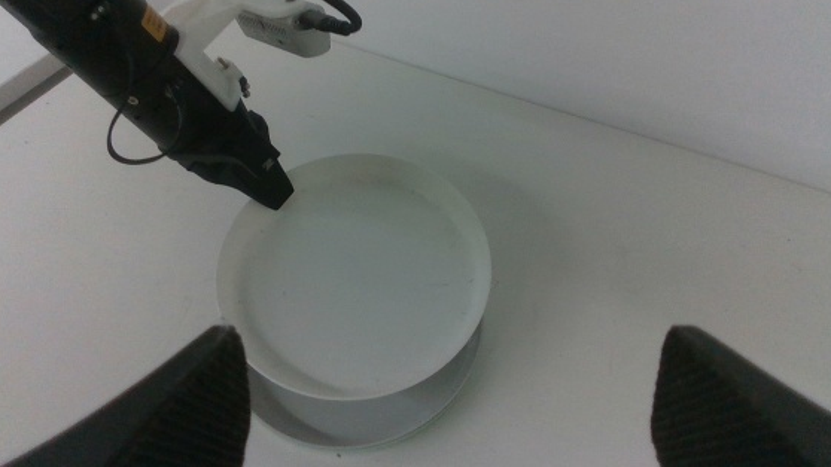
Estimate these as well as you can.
Prompt: What is the separation between the fingertips and the white bowl at pixel x=358, y=274? Answer in cm. Answer in a sentence.
Response: The distance from the fingertips to the white bowl at pixel x=358, y=274 is 40.3 centimetres.

